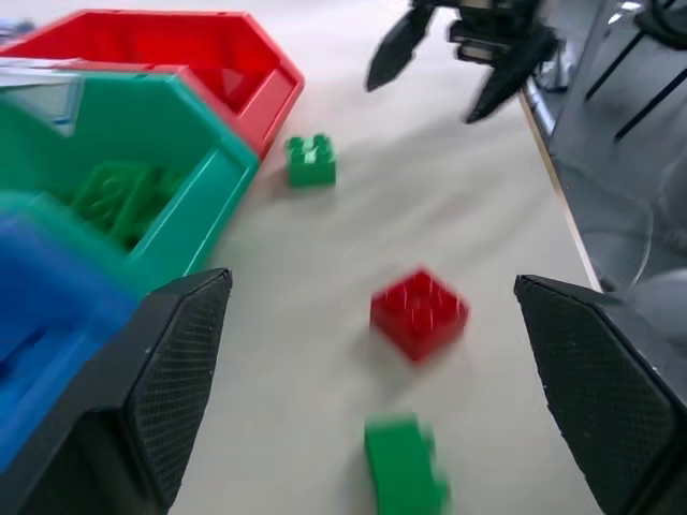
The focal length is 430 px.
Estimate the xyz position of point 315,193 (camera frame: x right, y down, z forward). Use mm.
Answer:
(-18, -45, 286)

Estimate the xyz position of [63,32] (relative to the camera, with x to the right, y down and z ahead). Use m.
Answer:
(-0.207, -0.170, 0.312)

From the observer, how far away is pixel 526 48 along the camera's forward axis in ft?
0.874

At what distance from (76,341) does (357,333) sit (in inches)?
4.55

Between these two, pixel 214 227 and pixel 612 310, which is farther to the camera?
pixel 214 227

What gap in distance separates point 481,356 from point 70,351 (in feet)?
0.533

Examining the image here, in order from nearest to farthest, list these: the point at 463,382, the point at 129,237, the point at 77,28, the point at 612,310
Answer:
the point at 612,310
the point at 463,382
the point at 129,237
the point at 77,28

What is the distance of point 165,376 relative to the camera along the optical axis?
6.5 centimetres

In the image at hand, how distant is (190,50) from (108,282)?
0.861 feet

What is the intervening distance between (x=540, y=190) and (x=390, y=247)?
11.5cm

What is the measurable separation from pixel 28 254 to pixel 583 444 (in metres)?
0.163

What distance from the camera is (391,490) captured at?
0.455 ft

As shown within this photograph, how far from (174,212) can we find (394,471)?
0.144 m

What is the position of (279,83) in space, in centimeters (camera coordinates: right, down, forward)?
(-4.6, -13.1, 31.2)

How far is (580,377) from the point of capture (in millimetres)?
76

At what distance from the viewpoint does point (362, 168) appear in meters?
0.305

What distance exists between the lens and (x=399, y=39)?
1.042 feet

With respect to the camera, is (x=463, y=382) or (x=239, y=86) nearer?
(x=463, y=382)

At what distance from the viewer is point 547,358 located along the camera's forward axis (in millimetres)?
89

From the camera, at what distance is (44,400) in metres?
0.129

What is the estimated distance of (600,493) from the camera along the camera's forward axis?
69 mm

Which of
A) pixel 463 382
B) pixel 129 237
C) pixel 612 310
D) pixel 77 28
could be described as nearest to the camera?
pixel 612 310

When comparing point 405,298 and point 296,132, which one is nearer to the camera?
point 405,298
